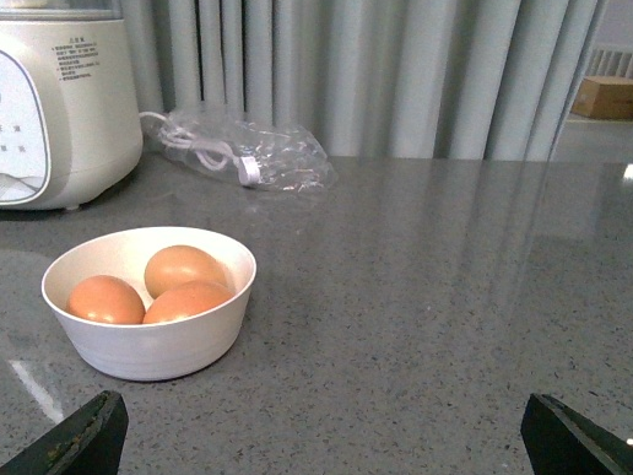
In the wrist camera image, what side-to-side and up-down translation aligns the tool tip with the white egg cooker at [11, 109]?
Left 22.2cm, then up 0.5cm

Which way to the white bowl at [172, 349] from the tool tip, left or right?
Left

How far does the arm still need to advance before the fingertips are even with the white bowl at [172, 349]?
Roughly 12.2cm

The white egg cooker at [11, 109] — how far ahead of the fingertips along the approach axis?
Roughly 33.6cm

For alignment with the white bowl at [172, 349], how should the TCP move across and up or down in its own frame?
Left 6.0cm, then down 7.5cm

